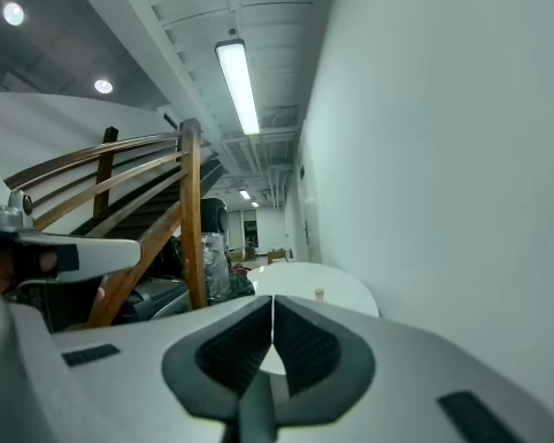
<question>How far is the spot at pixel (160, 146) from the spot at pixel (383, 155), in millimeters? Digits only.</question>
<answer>3607</answer>
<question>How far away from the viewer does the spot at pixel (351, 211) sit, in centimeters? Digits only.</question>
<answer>83.9</answer>
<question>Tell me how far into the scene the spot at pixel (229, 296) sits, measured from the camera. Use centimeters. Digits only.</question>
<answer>213.2</answer>
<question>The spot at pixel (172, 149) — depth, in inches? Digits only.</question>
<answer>123.0</answer>
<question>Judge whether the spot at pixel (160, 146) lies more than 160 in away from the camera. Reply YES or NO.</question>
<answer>NO.</answer>
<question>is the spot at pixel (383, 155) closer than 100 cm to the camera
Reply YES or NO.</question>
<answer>YES.</answer>
